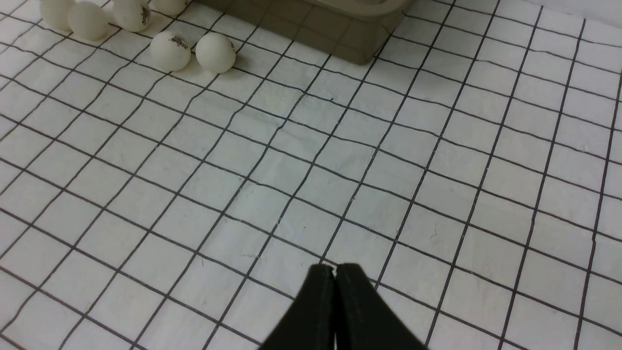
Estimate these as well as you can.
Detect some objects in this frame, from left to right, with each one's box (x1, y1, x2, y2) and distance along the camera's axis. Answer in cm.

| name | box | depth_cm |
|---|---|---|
| white ping pong ball | [68, 1, 108, 41] | 50.3 |
| white ping pong ball | [150, 31, 191, 71] | 45.9 |
| white ping pong ball | [195, 32, 236, 74] | 45.7 |

